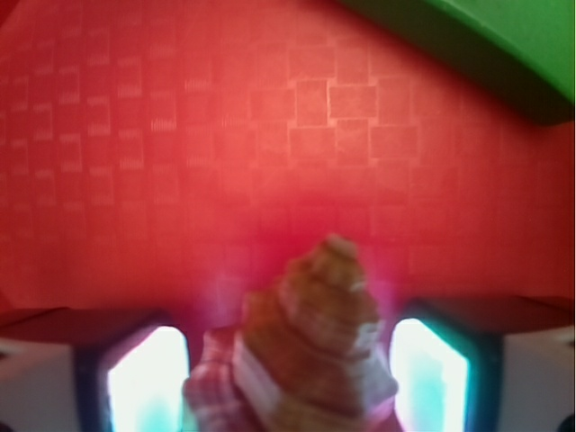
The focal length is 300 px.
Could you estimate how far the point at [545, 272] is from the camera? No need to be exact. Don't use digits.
three inches

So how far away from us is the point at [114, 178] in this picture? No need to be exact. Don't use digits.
three inches

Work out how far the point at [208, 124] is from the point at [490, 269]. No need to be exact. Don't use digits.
three inches

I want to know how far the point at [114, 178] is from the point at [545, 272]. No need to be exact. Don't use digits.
four inches

